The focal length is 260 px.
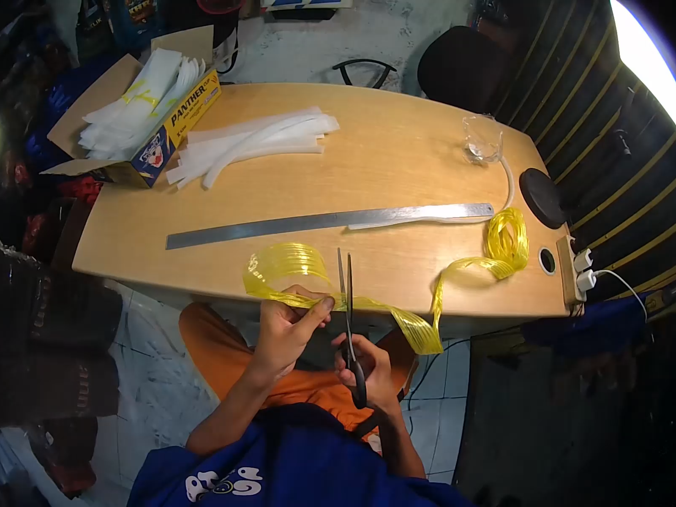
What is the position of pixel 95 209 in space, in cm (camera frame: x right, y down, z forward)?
(-55.1, -11.3, 39.8)

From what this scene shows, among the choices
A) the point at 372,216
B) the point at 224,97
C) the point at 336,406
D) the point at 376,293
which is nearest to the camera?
the point at 376,293

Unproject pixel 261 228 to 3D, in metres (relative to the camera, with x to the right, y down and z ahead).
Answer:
(-0.126, -0.043, 0.420)

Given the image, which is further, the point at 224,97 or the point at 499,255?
the point at 224,97

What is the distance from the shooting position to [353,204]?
44.7 centimetres

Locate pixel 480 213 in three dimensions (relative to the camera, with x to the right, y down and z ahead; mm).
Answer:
(289, -83, 470)

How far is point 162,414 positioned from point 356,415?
991mm

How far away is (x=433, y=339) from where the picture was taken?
11.83 inches

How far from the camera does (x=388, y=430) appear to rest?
32.2cm

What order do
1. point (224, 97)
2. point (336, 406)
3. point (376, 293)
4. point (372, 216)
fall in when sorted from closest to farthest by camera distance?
point (376, 293) → point (372, 216) → point (336, 406) → point (224, 97)

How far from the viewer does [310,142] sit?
486 mm

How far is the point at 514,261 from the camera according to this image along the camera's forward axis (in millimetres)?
386

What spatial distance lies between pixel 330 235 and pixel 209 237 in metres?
0.206

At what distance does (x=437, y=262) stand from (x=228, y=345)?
1.690 feet

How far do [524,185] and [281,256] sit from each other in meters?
0.619

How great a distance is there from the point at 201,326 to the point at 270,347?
0.441m

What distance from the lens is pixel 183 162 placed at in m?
0.424

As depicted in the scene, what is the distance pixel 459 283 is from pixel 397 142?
321mm

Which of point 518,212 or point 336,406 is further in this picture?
point 336,406

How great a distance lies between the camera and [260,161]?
18.49 inches

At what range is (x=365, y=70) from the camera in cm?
114.9

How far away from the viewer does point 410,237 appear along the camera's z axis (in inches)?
17.12

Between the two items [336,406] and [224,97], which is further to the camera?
[224,97]
